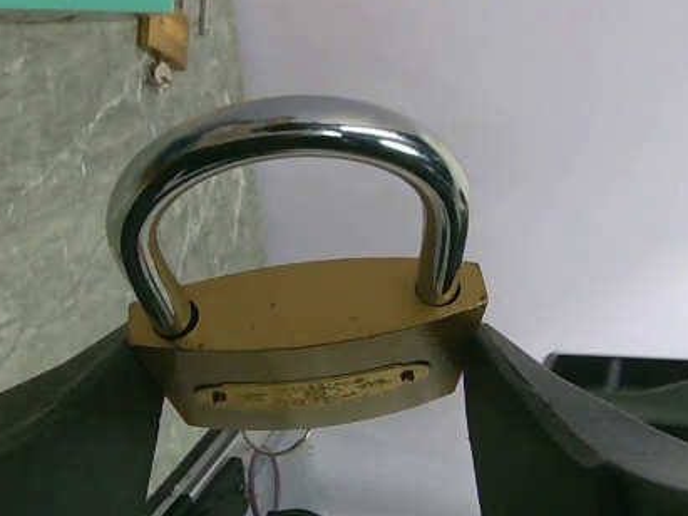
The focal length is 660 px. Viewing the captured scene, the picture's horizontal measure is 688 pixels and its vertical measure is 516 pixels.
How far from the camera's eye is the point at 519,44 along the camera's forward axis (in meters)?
0.629

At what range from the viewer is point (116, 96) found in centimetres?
49.9

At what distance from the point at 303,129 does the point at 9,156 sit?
0.386 m

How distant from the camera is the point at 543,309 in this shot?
715 millimetres

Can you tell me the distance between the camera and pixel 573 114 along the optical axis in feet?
2.086

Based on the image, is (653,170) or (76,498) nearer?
(76,498)

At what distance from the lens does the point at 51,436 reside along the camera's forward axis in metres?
0.086

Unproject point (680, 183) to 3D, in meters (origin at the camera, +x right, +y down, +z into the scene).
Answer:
(0.324, -0.072, 0.625)

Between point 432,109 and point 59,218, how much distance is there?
389 millimetres

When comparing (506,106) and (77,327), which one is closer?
(77,327)

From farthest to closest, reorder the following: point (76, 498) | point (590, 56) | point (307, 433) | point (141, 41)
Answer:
1. point (307, 433)
2. point (590, 56)
3. point (141, 41)
4. point (76, 498)

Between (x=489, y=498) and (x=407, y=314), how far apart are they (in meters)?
0.037

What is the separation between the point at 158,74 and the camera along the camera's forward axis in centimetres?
53.7

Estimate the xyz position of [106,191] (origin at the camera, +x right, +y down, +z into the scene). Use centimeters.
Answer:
(-17.9, -5.0, 49.2)

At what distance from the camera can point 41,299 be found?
434 millimetres

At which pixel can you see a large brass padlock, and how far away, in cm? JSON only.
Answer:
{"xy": [310, 339], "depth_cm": 11.3}

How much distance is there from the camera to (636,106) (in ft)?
2.016

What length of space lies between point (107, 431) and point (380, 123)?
65 mm
